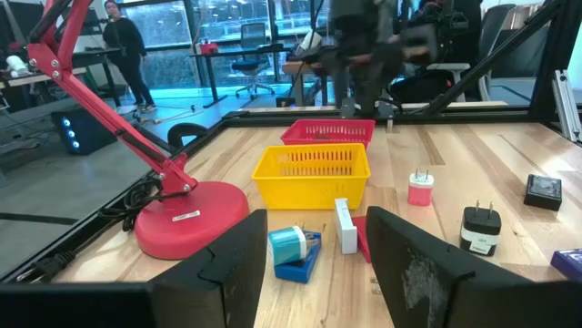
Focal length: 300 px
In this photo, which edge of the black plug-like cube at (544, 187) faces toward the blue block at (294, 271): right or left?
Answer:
Left.
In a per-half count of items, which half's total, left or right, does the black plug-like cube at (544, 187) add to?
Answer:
Right.
